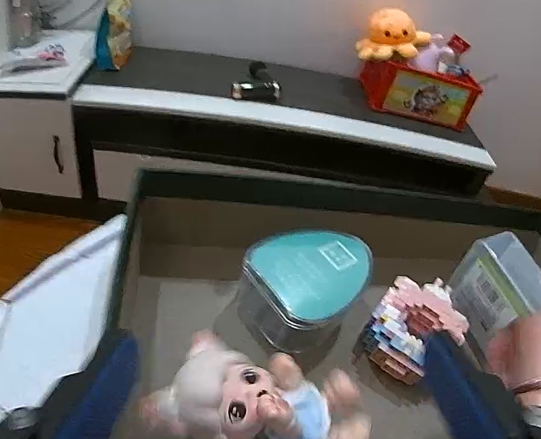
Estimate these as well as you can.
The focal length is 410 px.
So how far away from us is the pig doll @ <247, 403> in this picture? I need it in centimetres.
13.0
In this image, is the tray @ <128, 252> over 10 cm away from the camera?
Yes.
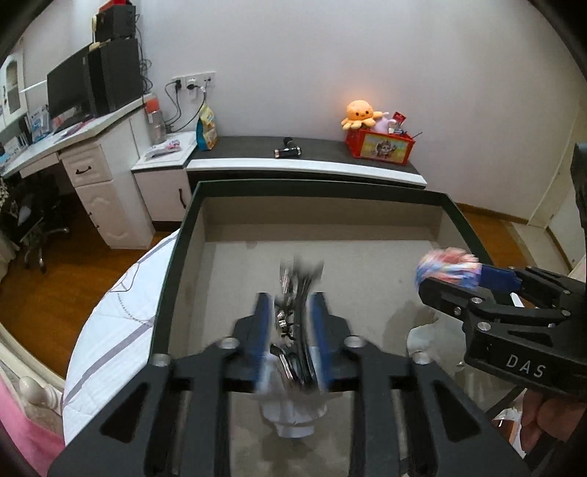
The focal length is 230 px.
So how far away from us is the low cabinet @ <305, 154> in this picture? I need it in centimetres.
103.1
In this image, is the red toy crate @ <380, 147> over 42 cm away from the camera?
Yes.
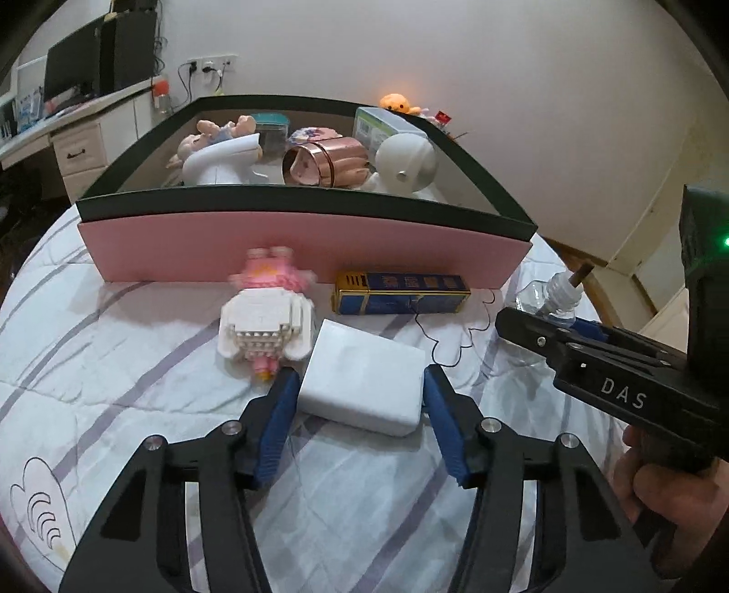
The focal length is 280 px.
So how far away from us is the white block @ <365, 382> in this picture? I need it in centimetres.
10.7
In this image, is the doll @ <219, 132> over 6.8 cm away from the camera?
Yes.
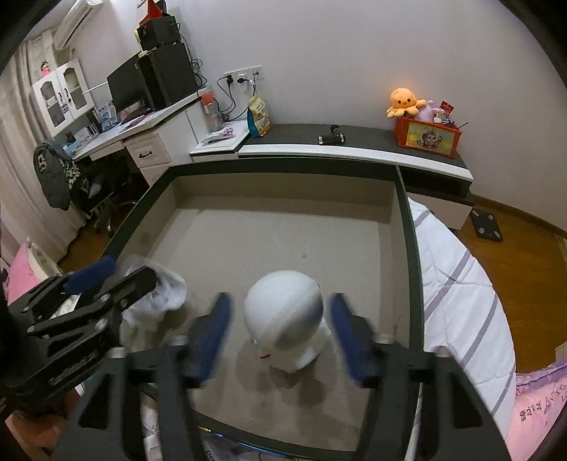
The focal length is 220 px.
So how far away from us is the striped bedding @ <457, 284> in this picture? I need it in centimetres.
15.2
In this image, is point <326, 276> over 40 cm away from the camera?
No.
